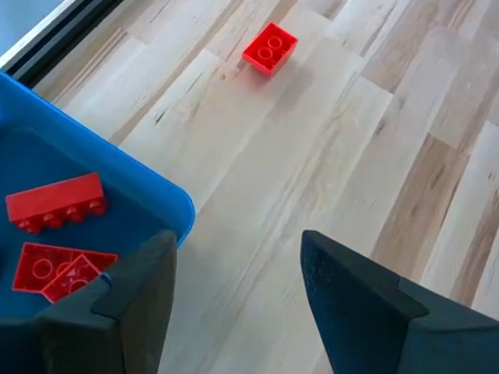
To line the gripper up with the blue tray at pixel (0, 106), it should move 17 centimetres to the left and 2 centimetres up.
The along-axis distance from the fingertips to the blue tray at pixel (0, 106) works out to 18 centimetres.
